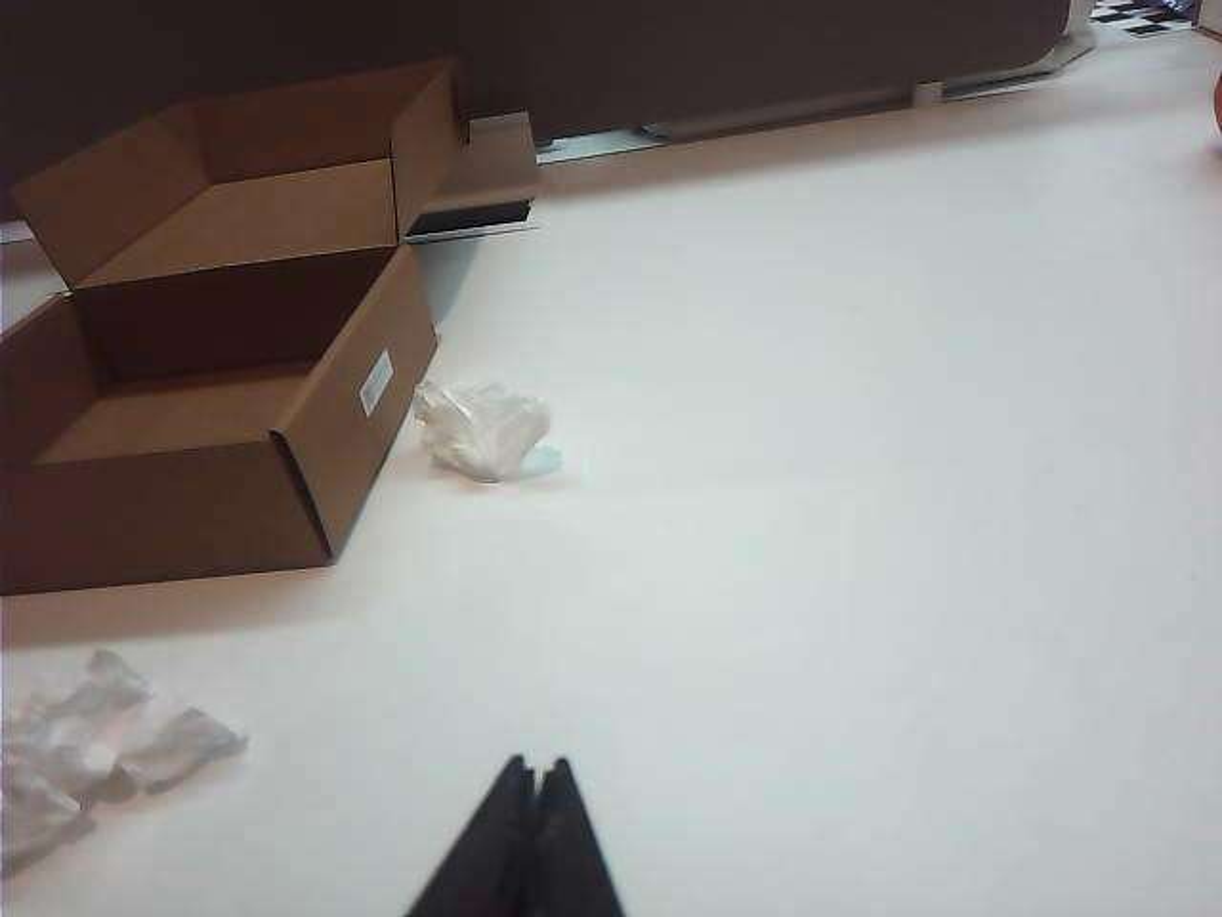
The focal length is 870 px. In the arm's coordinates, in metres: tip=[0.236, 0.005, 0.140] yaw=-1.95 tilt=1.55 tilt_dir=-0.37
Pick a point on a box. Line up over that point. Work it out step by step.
Box: pixel (205, 402)
Going straight down, the gripper lands: below the image
Error right in the image ≈ -0.247 m
Error up in the image ≈ 0.349 m
Image right, in the arm's axes = (cos(yaw), sin(yaw)) = (cos(-1.95), sin(-1.95)) = (-0.370, -0.929)
Image up, in the arm's axes = (-sin(yaw), cos(yaw)) = (0.929, -0.370)
Move = error right × image right + error up × image up = -0.247 × (-0.370, -0.929) + 0.349 × (0.929, -0.370) = (0.416, 0.100) m
Target = tip + move = (0.236, 0.005) + (0.416, 0.100) = (0.652, 0.105) m
Distance to move = √(0.416² + 0.100²) = 0.428 m
Lined up before the move (within 0.02 m)? 0.428 ≥ 0.02, so no
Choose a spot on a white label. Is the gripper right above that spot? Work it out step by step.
White label: pixel (379, 377)
Going straight down, the gripper lands: below the image
Error right in the image ≈ -0.125 m
Error up in the image ≈ 0.296 m
Image right, in the arm's axes = (cos(yaw), sin(yaw)) = (cos(-1.95), sin(-1.95)) = (-0.370, -0.929)
Image up, in the arm's axes = (-sin(yaw), cos(yaw)) = (0.929, -0.370)
Move = error right × image right + error up × image up = -0.125 × (-0.370, -0.929) + 0.296 × (0.929, -0.370) = (0.321, 0.007) m
Target = tip + move = (0.236, 0.005) + (0.321, 0.007) = (0.557, 0.012) m
Distance to move = √(0.321² + 0.007²) = 0.321 m
Lined up (within 0.02 m)? 0.321 ≥ 0.02, so no
